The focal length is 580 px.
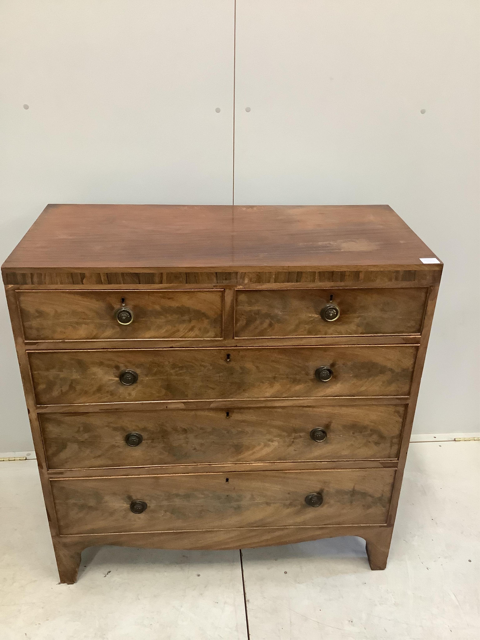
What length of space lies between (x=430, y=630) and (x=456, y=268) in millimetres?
1228

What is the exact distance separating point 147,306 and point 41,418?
458 millimetres

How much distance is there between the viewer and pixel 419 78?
1.86m

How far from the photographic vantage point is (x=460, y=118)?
1.92 meters

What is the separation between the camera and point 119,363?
1.53m

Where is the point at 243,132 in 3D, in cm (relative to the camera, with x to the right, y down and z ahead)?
(1, -61, 187)

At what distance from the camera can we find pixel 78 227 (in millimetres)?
1620

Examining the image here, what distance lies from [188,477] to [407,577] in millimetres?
826

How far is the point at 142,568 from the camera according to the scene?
6.28 ft

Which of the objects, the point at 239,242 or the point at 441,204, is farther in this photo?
the point at 441,204

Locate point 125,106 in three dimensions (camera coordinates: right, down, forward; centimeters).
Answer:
(-36, -67, 181)

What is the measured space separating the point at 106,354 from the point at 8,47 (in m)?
0.99

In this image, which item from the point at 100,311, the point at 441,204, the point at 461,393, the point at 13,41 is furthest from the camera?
the point at 461,393

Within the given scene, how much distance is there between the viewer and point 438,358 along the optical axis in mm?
2324

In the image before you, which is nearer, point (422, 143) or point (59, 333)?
point (59, 333)

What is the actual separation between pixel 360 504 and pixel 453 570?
0.45 metres

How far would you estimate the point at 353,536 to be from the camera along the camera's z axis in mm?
1962

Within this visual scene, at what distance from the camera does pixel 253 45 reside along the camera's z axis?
1.76m

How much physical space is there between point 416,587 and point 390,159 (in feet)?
4.65

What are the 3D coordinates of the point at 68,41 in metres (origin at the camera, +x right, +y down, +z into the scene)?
(-0.51, -0.83, 1.72)

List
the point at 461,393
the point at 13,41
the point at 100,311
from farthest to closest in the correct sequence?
the point at 461,393 → the point at 13,41 → the point at 100,311

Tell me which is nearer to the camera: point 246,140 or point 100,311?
point 100,311

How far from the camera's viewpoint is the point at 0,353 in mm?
2166
